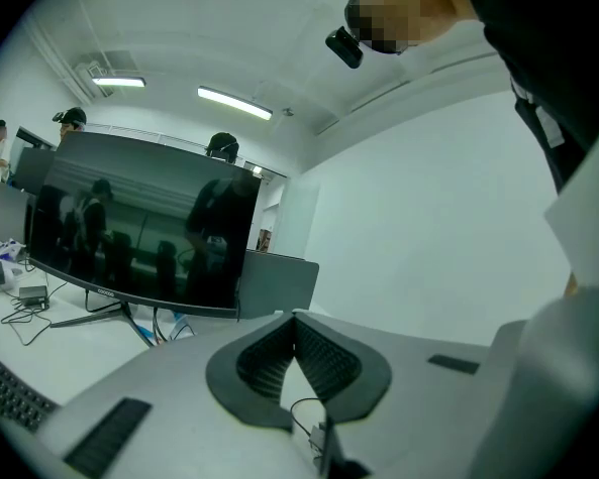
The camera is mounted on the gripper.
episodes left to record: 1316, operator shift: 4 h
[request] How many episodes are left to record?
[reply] There are 1316 episodes left to record.
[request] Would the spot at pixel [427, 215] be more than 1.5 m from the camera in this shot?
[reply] no
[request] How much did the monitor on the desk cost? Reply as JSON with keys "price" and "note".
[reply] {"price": null, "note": "can't tell the price from a photo"}
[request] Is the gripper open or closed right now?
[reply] The gripper looks partly open, with a gap between its jaws even though the far tips meet or nearly meet.
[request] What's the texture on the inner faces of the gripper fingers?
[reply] They have a dark, ridged grid-like texture.
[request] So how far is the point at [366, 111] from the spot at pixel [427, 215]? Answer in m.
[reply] About 2.10 m.
